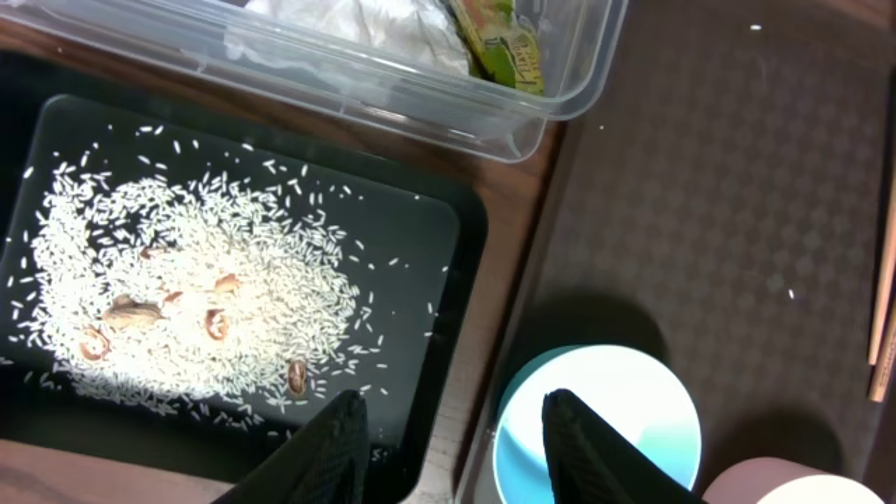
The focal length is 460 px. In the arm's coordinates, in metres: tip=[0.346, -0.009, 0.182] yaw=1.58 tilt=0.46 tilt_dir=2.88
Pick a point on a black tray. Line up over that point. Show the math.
Black tray: pixel (415, 219)
Where the gripper would land: (409, 303)
Gap right in the picture ≈ 0.002 m
Gap up in the picture ≈ 0.052 m
Picture right, in the arm's axes = (cos(yaw), sin(yaw)) = (cos(1.58), sin(1.58)) = (-0.009, 1.000)
Picture up, in the arm's axes = (-sin(yaw), cos(yaw)) = (-1.000, -0.009)
Move = gap right × picture right + gap up × picture up = 0.002 × (-0.009, 1.000) + 0.052 × (-1.000, -0.009) = (-0.052, 0.002) m
Target = tip + move = (0.346, -0.009) + (-0.052, 0.002) = (0.294, -0.007) m
Length of the move = √((-0.052)² + 0.002²) = 0.052 m
Already lined up (within 0.02 m)? 0.052 ≥ 0.02, so no
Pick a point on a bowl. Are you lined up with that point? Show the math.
Bowl: pixel (618, 378)
Where the gripper would land: (409, 303)
Gap right in the picture ≈ 0.131 m
Gap up in the picture ≈ -0.047 m
Picture right, in the arm's axes = (cos(yaw), sin(yaw)) = (cos(1.58), sin(1.58)) = (-0.009, 1.000)
Picture up, in the arm's axes = (-sin(yaw), cos(yaw)) = (-1.000, -0.009)
Move = gap right × picture right + gap up × picture up = 0.131 × (-0.009, 1.000) + (-0.047) × (-1.000, -0.009) = (0.046, 0.131) m
Target = tip + move = (0.346, -0.009) + (0.046, 0.131) = (0.392, 0.122) m
Length of the move = √(0.046² + 0.131²) = 0.139 m
Lined up (within 0.02 m)? 0.139 ≥ 0.02, so no
